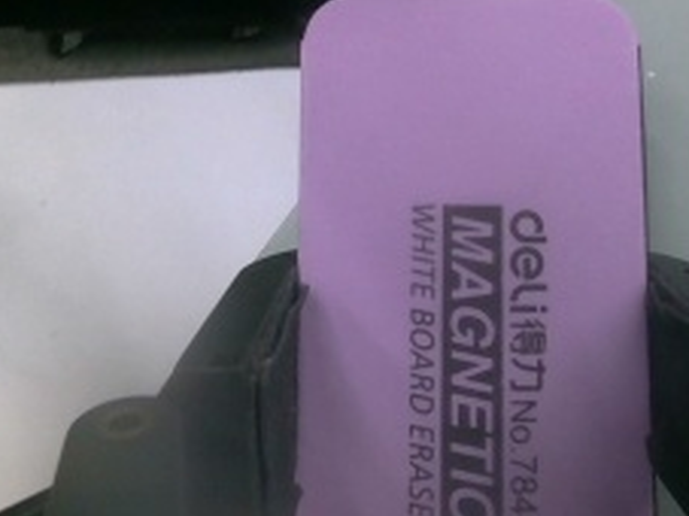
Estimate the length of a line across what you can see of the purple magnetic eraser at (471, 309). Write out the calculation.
Actual size ≈ 4.6 cm
Opposite edges: (305, 309), (641, 309)
Apparent size = 641 - 305 = 336 px
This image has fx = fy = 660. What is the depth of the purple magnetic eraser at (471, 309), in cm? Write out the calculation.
Distance from the camera = focal length × actual size / apparent size = 660 × 4.6 / 336 = 9.0 cm
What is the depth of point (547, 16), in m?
0.09
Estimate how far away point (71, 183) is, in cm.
36.9
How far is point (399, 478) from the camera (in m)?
0.09
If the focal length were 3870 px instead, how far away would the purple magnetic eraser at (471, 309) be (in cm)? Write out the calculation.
Distance from the camera = focal length × actual size / apparent size = 3870 × 4.6 / 336 = 53.0 cm
